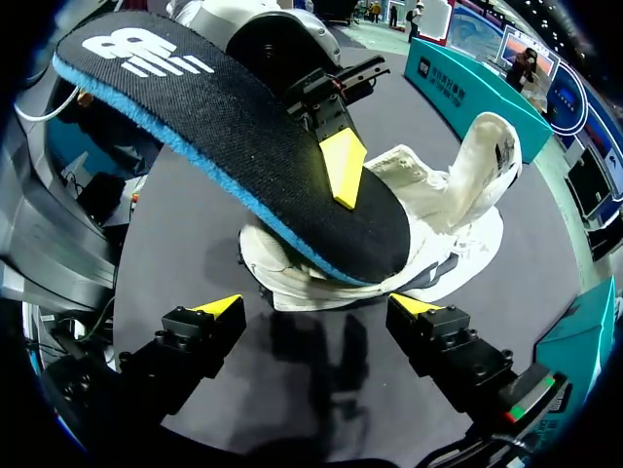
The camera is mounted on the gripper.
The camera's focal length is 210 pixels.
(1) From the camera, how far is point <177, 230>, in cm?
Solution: approximately 22.9 cm
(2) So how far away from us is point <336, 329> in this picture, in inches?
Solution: approximately 7.0 in
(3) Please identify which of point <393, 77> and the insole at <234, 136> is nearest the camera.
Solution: the insole at <234, 136>
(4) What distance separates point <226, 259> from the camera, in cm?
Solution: approximately 21.2 cm
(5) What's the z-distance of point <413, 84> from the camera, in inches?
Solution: approximately 17.5 in
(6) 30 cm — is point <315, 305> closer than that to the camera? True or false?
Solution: true
